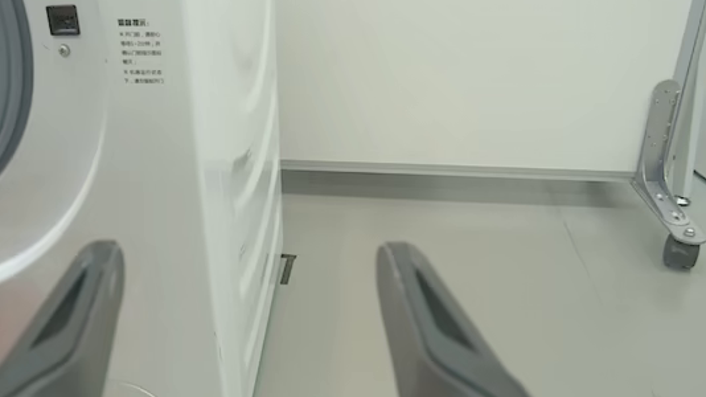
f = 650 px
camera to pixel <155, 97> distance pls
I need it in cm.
Close to 46.0 centimetres.

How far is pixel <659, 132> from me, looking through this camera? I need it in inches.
Maybe 44.4 inches.

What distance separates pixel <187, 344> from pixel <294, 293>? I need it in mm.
Somewhere around 414 millimetres.

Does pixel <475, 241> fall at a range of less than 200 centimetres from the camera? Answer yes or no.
Yes

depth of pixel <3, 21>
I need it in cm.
44.8 centimetres or so.

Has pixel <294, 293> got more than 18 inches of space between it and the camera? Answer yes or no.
Yes

